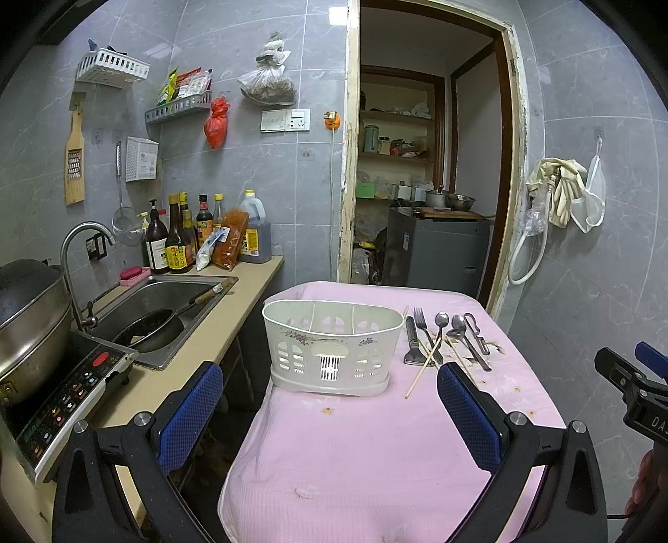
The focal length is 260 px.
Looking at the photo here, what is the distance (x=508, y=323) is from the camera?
3.351ft

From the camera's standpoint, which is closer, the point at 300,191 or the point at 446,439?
the point at 446,439

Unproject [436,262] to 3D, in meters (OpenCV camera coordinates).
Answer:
(0.584, -0.156, 1.316)

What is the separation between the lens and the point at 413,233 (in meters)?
1.26

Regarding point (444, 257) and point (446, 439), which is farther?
point (444, 257)

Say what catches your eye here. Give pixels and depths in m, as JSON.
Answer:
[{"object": "pink tablecloth", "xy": [376, 451], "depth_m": 0.273}, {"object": "white utensil holder", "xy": [332, 347], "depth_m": 0.323}]

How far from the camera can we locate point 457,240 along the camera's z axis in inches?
49.81

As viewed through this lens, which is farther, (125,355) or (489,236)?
(489,236)

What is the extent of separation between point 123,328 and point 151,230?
34.7 cm

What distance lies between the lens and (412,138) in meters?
1.88

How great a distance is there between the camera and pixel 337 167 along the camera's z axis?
81.7 centimetres

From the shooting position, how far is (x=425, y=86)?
62.41 inches

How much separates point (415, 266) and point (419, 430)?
112.5 centimetres

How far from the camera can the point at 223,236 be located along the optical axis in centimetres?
79.2

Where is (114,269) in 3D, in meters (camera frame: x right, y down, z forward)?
(-0.727, -0.074, 0.639)

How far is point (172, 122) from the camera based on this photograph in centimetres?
72.4

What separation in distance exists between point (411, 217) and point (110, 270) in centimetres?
139.6

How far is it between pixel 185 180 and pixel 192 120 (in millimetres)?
252
